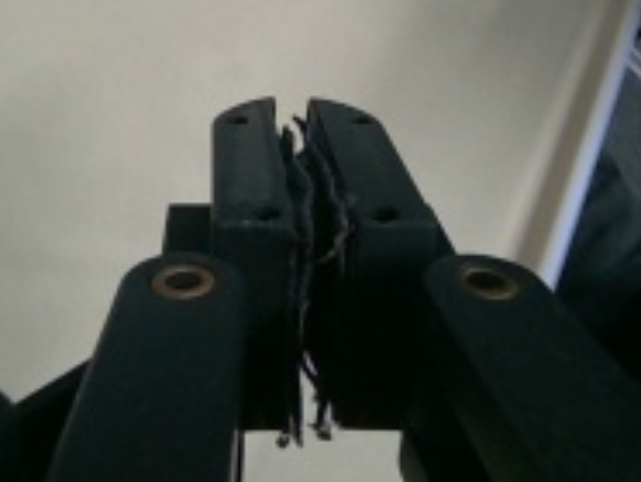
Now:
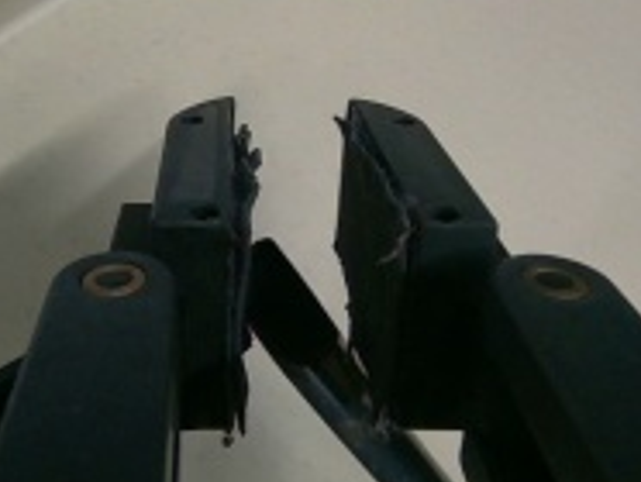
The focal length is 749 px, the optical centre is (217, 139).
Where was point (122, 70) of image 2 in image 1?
out of view
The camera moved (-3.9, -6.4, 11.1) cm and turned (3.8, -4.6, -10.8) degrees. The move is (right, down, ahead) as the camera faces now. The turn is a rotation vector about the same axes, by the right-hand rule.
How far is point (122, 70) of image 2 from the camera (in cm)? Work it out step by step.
In image 1: out of view, so can't triangulate
Estimated depth ~ 13.6 cm
